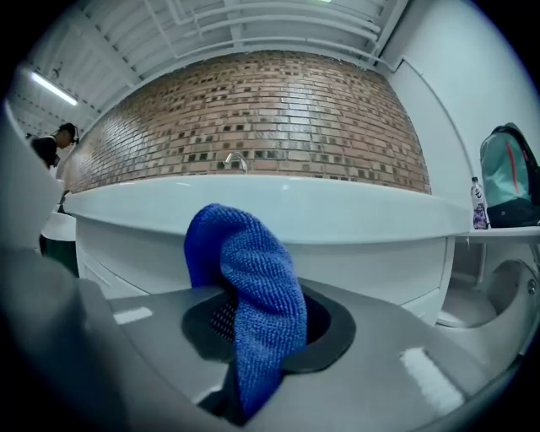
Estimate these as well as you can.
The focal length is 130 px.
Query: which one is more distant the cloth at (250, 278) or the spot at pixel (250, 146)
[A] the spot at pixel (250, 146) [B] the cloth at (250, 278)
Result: A
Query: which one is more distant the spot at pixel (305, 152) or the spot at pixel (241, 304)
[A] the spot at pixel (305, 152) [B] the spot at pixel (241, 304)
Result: A
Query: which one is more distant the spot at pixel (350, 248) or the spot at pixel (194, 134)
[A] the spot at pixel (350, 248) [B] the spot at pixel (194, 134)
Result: B
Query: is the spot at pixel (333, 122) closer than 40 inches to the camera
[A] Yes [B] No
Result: A
